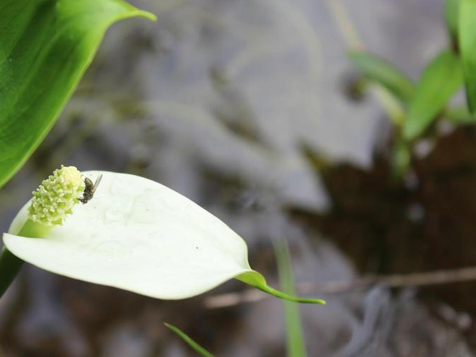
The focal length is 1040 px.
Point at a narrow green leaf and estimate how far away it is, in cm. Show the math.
Pixel: (433, 92)
Edge pixels: (407, 139), (455, 54)
Size in pixels = √((455 − 407)² + (139 − 54)²) = 98 px
Real size ≈ 2.5 cm
Depth = focal length × real size / size in pixels = 1040 × 2.5 / 98 = 26.5 cm
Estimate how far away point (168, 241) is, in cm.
16.8
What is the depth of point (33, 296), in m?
0.28
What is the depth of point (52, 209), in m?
0.17
